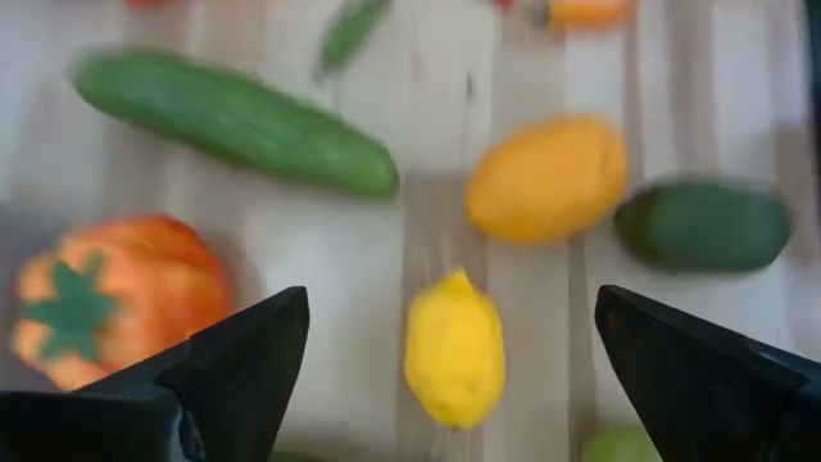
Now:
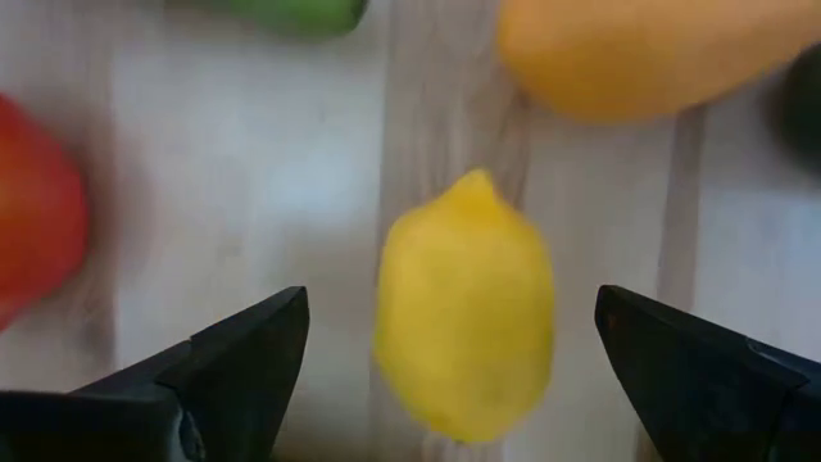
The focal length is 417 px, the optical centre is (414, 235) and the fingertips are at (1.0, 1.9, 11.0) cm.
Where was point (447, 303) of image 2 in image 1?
[445, 343]
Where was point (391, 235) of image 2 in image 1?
[413, 304]
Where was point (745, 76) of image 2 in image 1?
[600, 215]
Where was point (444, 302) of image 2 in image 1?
[443, 342]
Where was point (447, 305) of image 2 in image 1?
[445, 344]
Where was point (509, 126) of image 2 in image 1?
[475, 246]
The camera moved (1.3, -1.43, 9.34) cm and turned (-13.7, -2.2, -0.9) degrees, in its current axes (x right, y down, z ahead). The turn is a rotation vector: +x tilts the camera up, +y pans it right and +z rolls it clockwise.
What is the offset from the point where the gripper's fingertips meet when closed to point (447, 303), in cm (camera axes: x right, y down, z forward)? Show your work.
Match in image 1: (445, 343)
Lens distortion: small
Corrected for the turn = (445, 343) rotated by (13.7, 2.2, 0.9) degrees = (459, 242)
Parallax in y = 242 - 303 = -61 px
Pixels from centre = 242 - 235 = 7 px
Depth = (focal length · move down - pixels from centre · move ahead) / parallax = (417 · (-1.43) - 7 · 9.34) / (-61) = (-596.31 - 65.38) / (-61) = -661.69 / (-61) = 10.8 cm
Right of the camera = (x - centre x) · depth / focal length = (447 - 414) · 10.8 / 417 = 0.9 cm
Down from the camera = (y - centre y) · depth / focal length = (303 - 235) · 10.8 / 417 = 1.8 cm
Offset = (right, down, depth) - fingertips = (0.9, 1.8, 10.8) - (1.0, 1.9, 11.0) = (-0.1, -0.1, -0.2) cm
Between the fingers? yes
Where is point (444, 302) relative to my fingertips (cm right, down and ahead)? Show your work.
Match in image 1: (443, 342)
Lens distortion: small
Corrected for the turn = (443, 342) rotated by (13.7, 2.2, 0.9) degrees = (457, 241)
Parallax in y = 241 - 302 = -61 px
Pixels from centre = 241 - 235 = 6 px
Depth = (focal length · move down - pixels from centre · move ahead) / parallax = (417 · (-1.43) - 6 · 9.34) / (-61) = (-596.31 - 56.04) / (-61) = -652.35 / (-61) = 10.7 cm
Right of the camera = (x - centre x) · depth / focal length = (444 - 414) · 10.7 / 417 = 0.8 cm
Down from the camera = (y - centre y) · depth / focal length = (302 - 235) · 10.7 / 417 = 1.7 cm
Offset = (right, down, depth) - fingertips = (0.8, 1.7, 10.7) - (1.0, 1.9, 11.0) = (-0.2, -0.2, -0.3) cm
Between the fingers? yes
